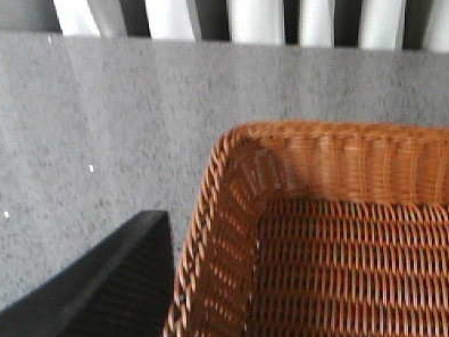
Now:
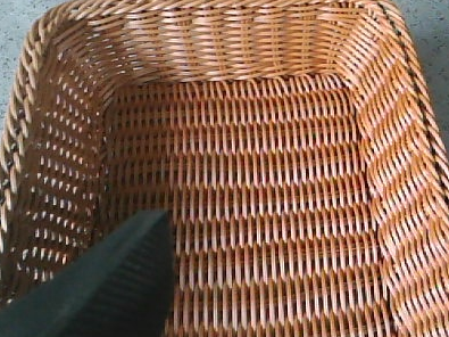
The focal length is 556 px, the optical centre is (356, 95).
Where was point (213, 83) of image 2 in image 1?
[353, 204]
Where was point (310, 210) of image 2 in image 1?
[445, 336]
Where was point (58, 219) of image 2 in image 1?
[221, 309]
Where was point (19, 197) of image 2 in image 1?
[200, 282]
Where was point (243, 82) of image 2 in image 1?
[381, 206]
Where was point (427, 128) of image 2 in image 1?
out of view
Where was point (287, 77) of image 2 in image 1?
[421, 206]
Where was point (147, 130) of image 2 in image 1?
[295, 239]
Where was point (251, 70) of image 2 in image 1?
[389, 195]
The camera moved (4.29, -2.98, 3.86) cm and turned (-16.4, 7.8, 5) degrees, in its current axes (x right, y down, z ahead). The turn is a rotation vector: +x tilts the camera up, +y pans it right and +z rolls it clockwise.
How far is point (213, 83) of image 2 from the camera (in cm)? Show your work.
Same point in image 1: (353, 204)
Lens distortion: small
Without the rotation = (353, 204) rotated by (16.4, -7.8, -5) degrees = (280, 47)
Shift in x = 280 - 213 = 67 px
Pixels from centre = 280 - 356 = -76 px
Depth = (focal length × move right - pixels from centre × move ahead) / shift = (556 × 4.29 - (-76) × 3.86) / 67 = (2385.24 - (-293.36)) / 67 = 2678.6 / 67 = 40.0 cm
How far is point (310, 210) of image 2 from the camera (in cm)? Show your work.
Same point in image 1: (445, 336)
Lens distortion: small
Without the rotation = (445, 336) rotated by (16.4, -7.8, -5) degrees = (377, 157)
Shift in x = 377 - 310 = 67 px
Pixels from centre = 377 - 356 = 21 px
Depth = (focal length × move right - pixels from centre × move ahead) / shift = (556 × 4.29 - 21 × 3.86) / 67 = (2385.24 - 81.06) / 67 = 2304.18 / 67 = 34.4 cm
